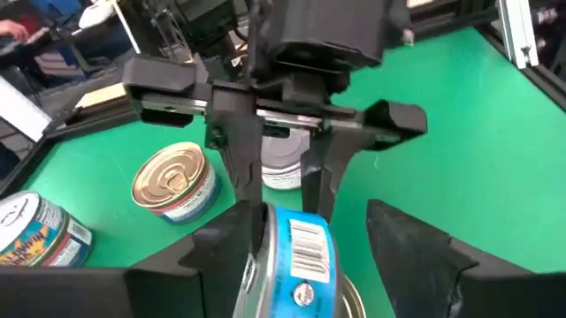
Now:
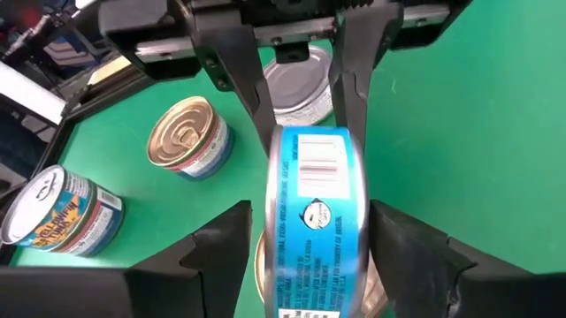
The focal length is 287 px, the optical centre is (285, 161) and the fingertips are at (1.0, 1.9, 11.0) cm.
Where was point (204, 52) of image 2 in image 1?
[214, 125]
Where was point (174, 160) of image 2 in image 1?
[159, 203]
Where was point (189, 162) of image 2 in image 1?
[173, 206]
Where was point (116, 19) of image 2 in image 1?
[140, 77]
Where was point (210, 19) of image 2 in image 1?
[226, 98]
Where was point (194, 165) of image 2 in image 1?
[177, 210]
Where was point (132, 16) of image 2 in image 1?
[157, 78]
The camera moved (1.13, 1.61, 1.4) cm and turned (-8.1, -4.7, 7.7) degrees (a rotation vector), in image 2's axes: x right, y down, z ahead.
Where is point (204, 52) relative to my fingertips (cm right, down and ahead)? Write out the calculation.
In image 1: (214, 125)
Lens distortion: small
With the camera's turn undone = (214, 125) rotated by (8.1, 4.7, -7.7) degrees = (230, 92)
Parallax in y = 92 − 52 = 40 px
Pixels from centre = 92 − 161 = -69 px
Depth = (focal length × move down − pixels from centre × move ahead) ÷ parallax = (287 × 1.61 − (-69) × 1.4) ÷ 40 = (462.07 − (-96.6)) ÷ 40 = 558.67 ÷ 40 = 14.0 cm
Right of the camera = (x − centre x) × depth ÷ focal length = (204 − 285) × 14.0 ÷ 287 = -4.0 cm
Down from the camera = (y − centre y) × depth ÷ focal length = (52 − 161) × 14.0 ÷ 287 = -5.3 cm
From the fingertips = (right, down, depth) − fingertips = (-4.0, -5.3, 14.0) − (1.0, 1.9, 11.0) = (-5.0, -7.2, 3.0) cm
Would closing now pinch that exact spot? no
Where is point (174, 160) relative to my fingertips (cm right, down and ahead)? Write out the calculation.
In image 1: (159, 203)
Lens distortion: small
With the camera's turn undone = (159, 203) rotated by (8.1, 4.7, -7.7) degrees = (191, 176)
Parallax in x = 191 − 174 = 17 px
Pixels from centre = 191 − 285 = -94 px
Depth = (focal length × move right − pixels from centre × move ahead) ÷ parallax = (287 × 1.13 − (-94) × 1.4) ÷ 17 = (324.31 − (-131.6)) ÷ 17 = 455.91 ÷ 17 = 26.8 cm
Right of the camera = (x − centre x) × depth ÷ focal length = (174 − 285) × 26.8 ÷ 287 = -10.4 cm
Down from the camera = (y − centre y) × depth ÷ focal length = (160 − 161) × 26.8 ÷ 287 = -0.1 cm
From the fingertips = (right, down, depth) − fingertips = (-10.4, -0.1, 26.8) − (1.0, 1.9, 11.0) = (-11.4, -2.0, 15.8) cm
Would closing now pinch that exact spot? no
